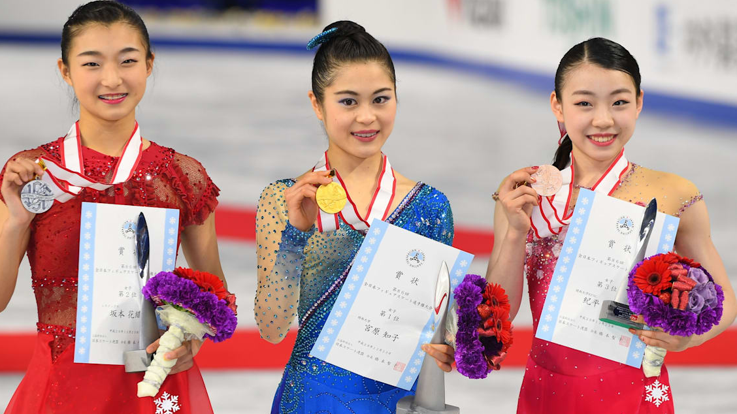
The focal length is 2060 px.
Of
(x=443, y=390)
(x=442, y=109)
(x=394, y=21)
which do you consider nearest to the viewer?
(x=443, y=390)

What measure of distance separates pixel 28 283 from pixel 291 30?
2786cm

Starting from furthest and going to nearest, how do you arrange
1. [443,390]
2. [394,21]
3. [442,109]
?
[394,21]
[442,109]
[443,390]

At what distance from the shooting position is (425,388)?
146 inches

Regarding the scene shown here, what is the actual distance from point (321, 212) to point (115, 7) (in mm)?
565

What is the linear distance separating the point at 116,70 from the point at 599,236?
0.97 meters

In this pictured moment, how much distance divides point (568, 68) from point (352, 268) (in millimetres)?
635

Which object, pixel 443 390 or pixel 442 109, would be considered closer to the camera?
pixel 443 390

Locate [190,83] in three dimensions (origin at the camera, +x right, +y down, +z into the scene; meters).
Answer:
(-2.33, -1.62, 27.00)

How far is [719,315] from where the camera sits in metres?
3.63

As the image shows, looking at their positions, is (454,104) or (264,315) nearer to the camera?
(264,315)

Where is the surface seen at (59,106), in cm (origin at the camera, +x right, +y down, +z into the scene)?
(-334, -109, 2226)

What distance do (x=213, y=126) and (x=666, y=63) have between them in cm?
513

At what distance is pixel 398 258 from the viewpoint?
3.81 metres

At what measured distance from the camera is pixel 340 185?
3.84 meters

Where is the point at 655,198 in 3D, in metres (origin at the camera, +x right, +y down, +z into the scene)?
(0.55, -0.02, 3.99)

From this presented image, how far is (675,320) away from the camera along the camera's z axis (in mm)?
3574

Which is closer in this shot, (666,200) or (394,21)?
(666,200)

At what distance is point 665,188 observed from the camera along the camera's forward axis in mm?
4137

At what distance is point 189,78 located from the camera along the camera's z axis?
28249 mm

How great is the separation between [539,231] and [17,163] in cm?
109

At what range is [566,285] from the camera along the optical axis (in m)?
3.87

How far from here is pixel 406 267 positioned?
380cm
